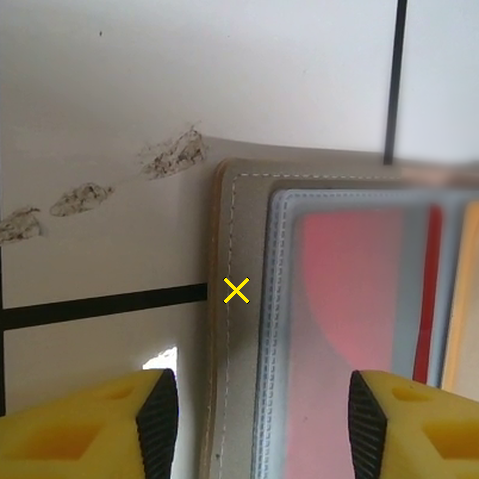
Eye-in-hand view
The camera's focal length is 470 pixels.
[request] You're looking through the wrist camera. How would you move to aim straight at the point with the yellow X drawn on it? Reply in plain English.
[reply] Move the gripper 6 millimetres left and 13 millimetres up.
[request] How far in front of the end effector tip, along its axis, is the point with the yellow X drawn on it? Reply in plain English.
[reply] 16 millimetres more.
